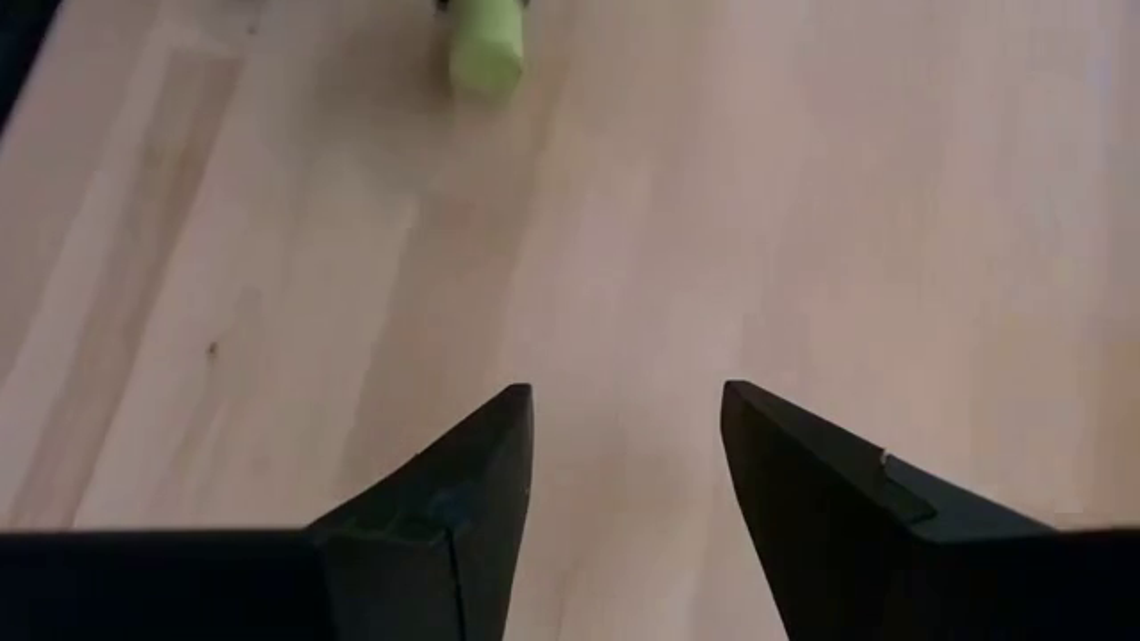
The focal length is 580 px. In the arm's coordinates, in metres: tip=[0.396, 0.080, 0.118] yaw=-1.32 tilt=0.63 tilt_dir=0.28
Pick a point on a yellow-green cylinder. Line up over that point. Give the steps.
Yellow-green cylinder: at (485, 63)
Spot straight below the gripper: (604, 455)
Error right in the image: about -0.047 m
Error up in the image: about 0.155 m
Image right, in the arm's axes = (cos(yaw), sin(yaw)) = (cos(-1.32), sin(-1.32)) = (0.248, -0.969)
Image up, in the arm's axes = (-sin(yaw), cos(yaw)) = (0.969, 0.248)
Move = error right * image right + error up * image up = -0.047 * (0.248, -0.969) + 0.155 * (0.969, 0.248) = (0.139, 0.084) m
Target = tip + move = (0.396, 0.080) + (0.139, 0.084) = (0.535, 0.164) m
Length of the move = sqrt(0.139^2 + 0.084^2) = 0.162 m
Lined up before the move (within 0.02 m)? 0.162 >= 0.02, so no
